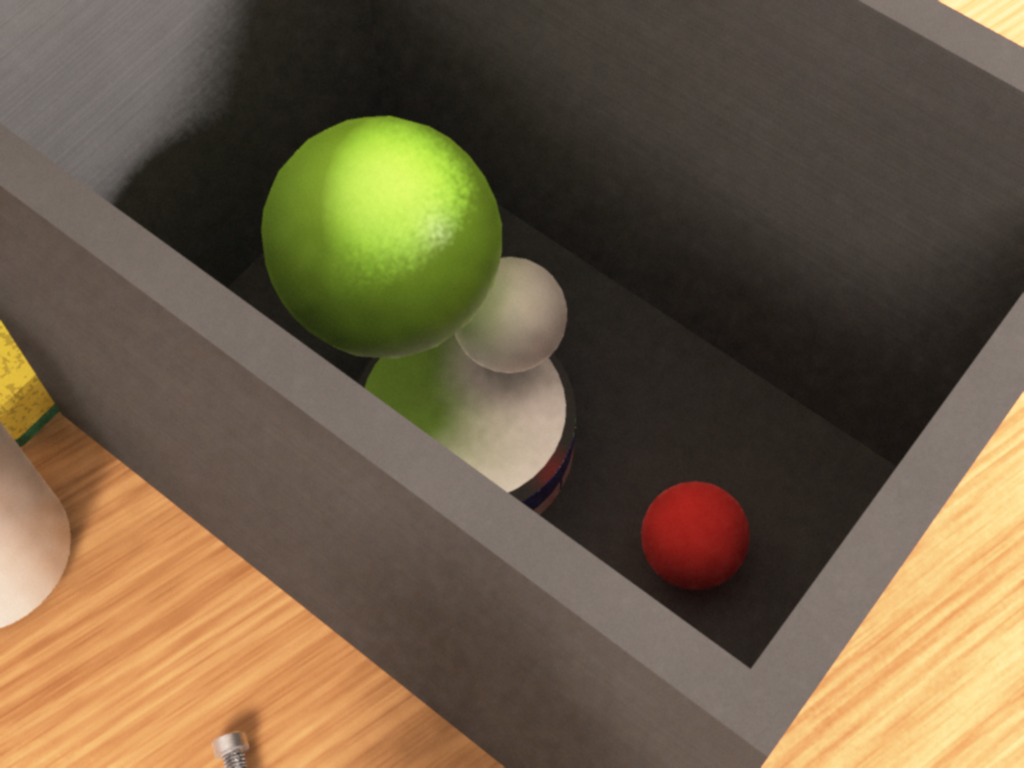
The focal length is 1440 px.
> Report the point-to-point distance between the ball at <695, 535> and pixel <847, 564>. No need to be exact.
Approx. 19cm
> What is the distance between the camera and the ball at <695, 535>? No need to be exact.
Approx. 51cm
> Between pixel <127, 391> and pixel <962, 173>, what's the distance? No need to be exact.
Approx. 26cm
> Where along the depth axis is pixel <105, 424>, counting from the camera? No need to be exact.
Approx. 53cm
